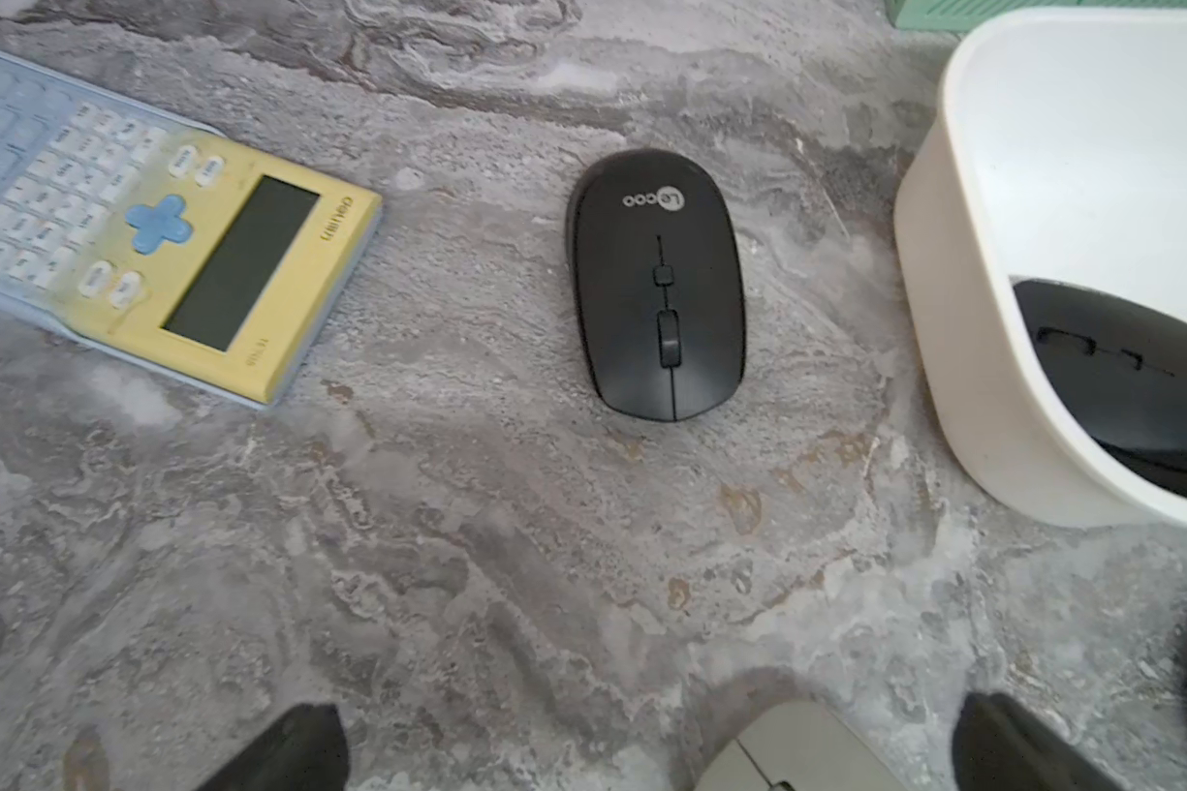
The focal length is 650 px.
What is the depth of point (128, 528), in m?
0.19
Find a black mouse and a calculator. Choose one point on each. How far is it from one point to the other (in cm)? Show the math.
Black mouse: at (656, 268), depth: about 21.0 cm
Calculator: at (29, 191), depth: about 21.2 cm
Gap across the image: about 20.6 cm
Depth gap = 21.2 - 21.0 = 0.2 cm
Straight-line distance = sqrt(gap across the image^2 + depth gap^2) = sqrt(20.6^2 + 0.2^2) = 20.6 cm
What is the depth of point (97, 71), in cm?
25.2
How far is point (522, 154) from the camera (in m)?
0.26
